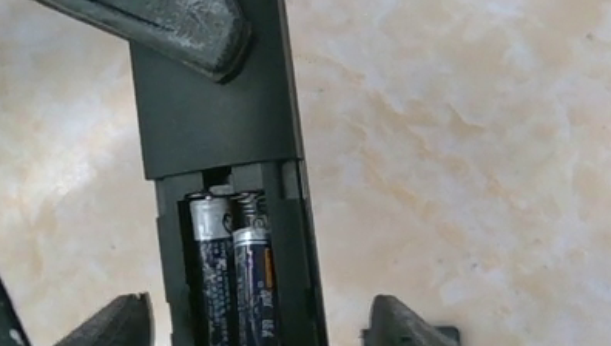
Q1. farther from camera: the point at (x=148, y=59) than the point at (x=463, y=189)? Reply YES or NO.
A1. NO

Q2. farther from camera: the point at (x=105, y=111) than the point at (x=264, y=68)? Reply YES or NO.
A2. YES

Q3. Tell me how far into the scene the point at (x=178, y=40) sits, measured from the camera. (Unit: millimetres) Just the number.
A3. 145

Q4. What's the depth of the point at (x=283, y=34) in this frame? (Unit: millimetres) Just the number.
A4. 153

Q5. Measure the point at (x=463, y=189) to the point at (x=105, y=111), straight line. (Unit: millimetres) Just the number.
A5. 238

